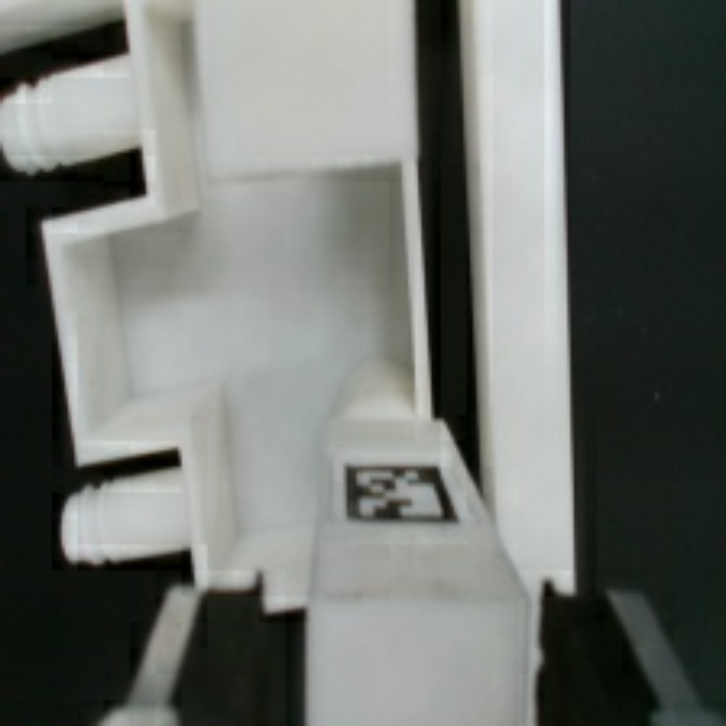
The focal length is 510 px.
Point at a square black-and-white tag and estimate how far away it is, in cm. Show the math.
Pixel: (374, 494)
Opposite edges: (348, 494), (445, 494)
Span in pixels = 445 - 348 = 97 px
Actual span ~ 1.9 cm
Depth = focal length * actual span / span in pixels = 510 * 1.9 / 97 = 10.0 cm
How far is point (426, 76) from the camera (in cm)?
15.3
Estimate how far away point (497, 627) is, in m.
0.069
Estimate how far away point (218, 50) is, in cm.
7.2
